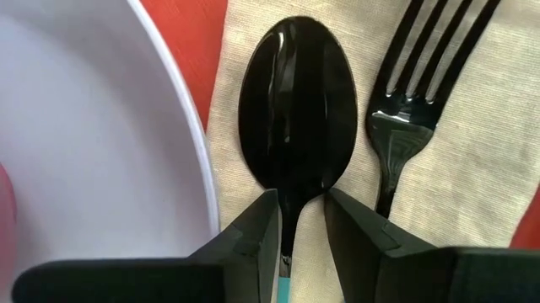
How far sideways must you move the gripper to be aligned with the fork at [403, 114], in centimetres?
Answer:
Approximately 3.6cm to the right.
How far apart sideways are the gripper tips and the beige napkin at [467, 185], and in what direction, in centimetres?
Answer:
Probably 6.0cm to the right.
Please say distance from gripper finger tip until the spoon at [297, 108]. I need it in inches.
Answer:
It's 1.4in.
